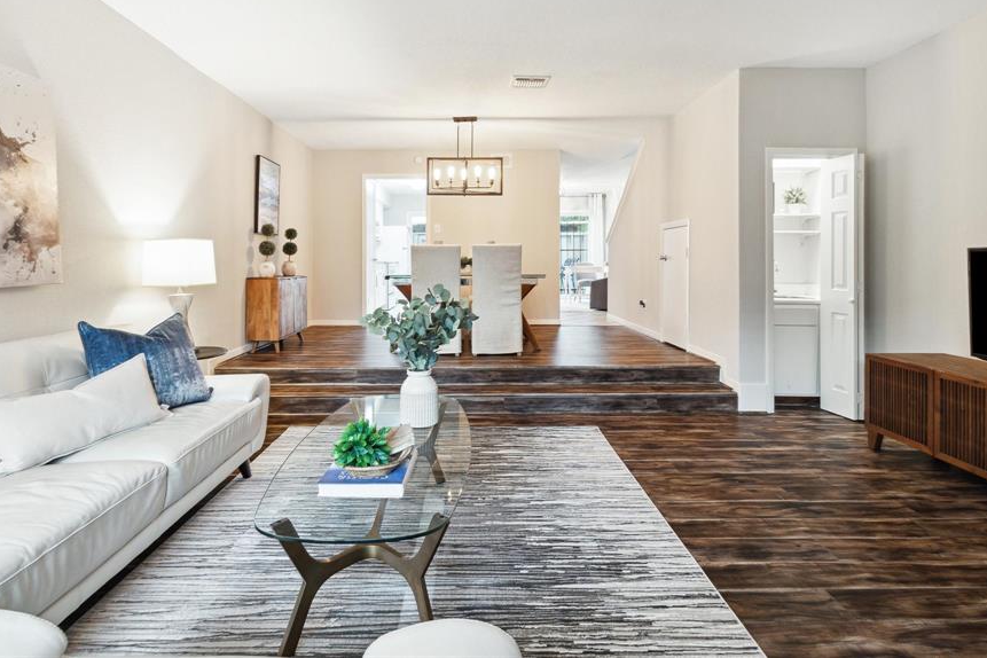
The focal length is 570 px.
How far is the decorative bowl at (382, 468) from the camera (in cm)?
191.3
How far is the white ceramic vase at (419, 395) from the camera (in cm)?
263.9
